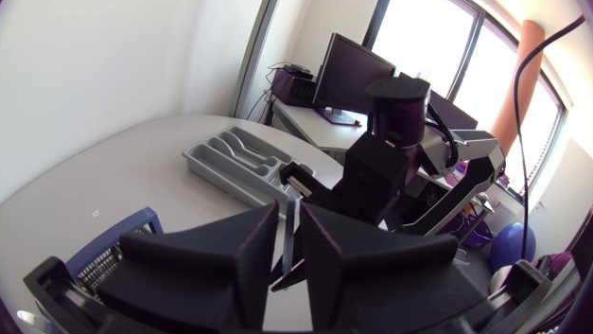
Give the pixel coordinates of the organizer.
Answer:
(217, 171)

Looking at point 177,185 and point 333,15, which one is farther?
point 333,15

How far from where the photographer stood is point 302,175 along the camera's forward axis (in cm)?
20.9

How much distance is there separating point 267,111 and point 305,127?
497 millimetres

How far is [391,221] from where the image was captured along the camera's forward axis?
1948 millimetres

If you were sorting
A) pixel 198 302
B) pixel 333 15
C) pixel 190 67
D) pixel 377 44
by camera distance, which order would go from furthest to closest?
1. pixel 377 44
2. pixel 333 15
3. pixel 190 67
4. pixel 198 302

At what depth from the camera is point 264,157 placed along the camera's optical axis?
2.422ft

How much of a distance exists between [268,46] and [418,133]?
1.594 metres

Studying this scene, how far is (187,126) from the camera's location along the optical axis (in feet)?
2.533

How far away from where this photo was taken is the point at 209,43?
83.0 cm

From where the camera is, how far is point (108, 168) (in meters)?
0.440

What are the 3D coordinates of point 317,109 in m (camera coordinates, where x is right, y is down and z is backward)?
(0.153, -0.417, -1.514)

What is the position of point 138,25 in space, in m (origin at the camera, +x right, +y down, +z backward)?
(-0.510, -0.448, -0.435)

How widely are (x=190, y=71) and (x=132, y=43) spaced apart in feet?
1.199

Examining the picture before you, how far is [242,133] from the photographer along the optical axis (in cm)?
78.4

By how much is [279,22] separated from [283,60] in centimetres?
46.6

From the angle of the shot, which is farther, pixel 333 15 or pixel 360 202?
pixel 333 15

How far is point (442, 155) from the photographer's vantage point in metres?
0.195
